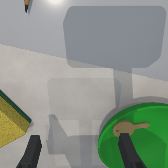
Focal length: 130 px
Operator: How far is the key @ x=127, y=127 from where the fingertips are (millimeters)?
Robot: Around 76 millimeters to the key @ x=127, y=127.
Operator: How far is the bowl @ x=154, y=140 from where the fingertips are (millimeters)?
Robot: Around 123 millimeters to the bowl @ x=154, y=140.
